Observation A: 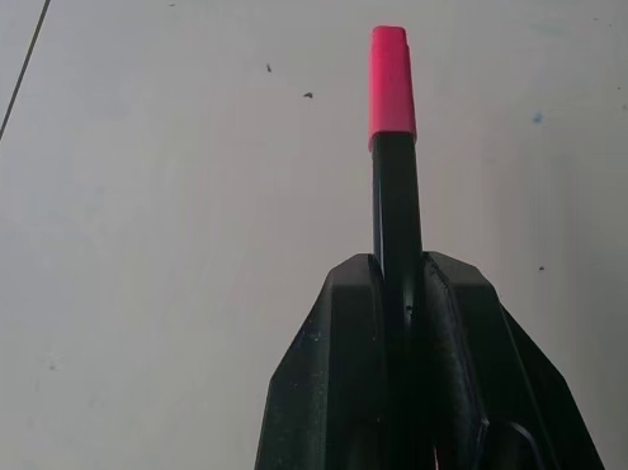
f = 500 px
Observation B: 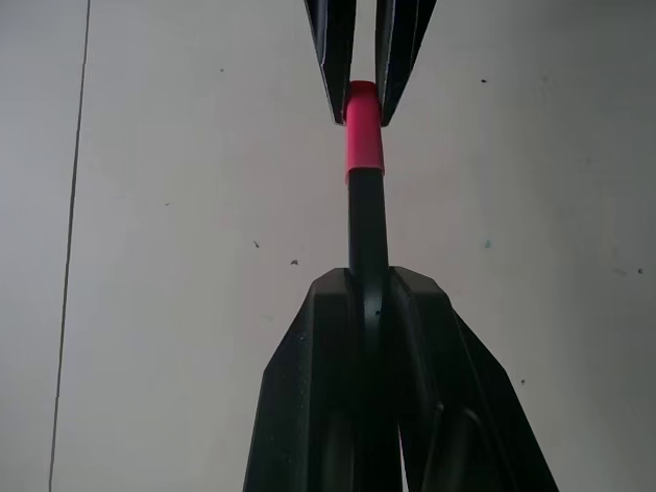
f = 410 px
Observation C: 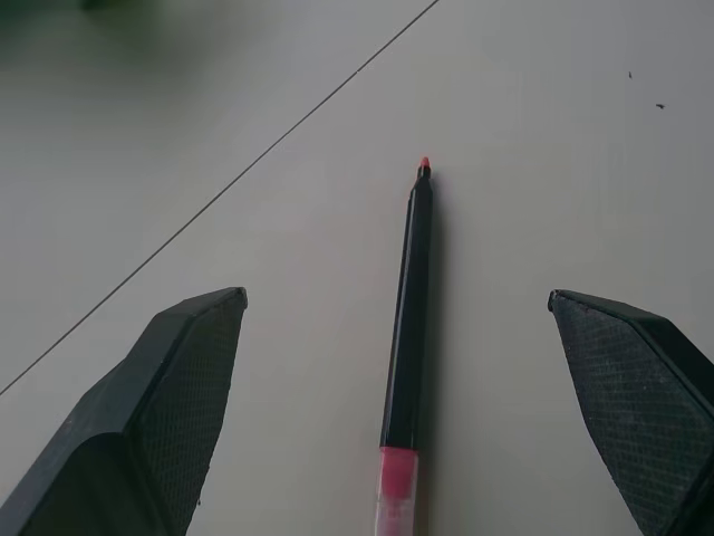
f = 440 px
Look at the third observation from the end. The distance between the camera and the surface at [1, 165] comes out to 21.3 centimeters.
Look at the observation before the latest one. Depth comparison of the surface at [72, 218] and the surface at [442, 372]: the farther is the surface at [72, 218].
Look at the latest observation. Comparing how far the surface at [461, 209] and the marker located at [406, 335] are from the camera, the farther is the surface at [461, 209].
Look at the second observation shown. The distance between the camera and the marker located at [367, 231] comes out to 9.5 centimeters.
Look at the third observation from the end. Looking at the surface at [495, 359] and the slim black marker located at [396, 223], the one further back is the slim black marker located at [396, 223].
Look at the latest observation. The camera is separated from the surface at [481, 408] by 12.9 centimeters.
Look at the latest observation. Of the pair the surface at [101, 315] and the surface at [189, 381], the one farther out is the surface at [101, 315].
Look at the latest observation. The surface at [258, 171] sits 18.5 centimeters from the camera.
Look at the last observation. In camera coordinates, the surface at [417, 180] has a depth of 16.8 centimeters.
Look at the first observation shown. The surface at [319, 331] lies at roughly 7.0 centimeters from the camera.
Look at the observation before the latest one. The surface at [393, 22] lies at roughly 9.8 centimeters from the camera.
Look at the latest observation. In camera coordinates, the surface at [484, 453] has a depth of 12.3 centimeters.
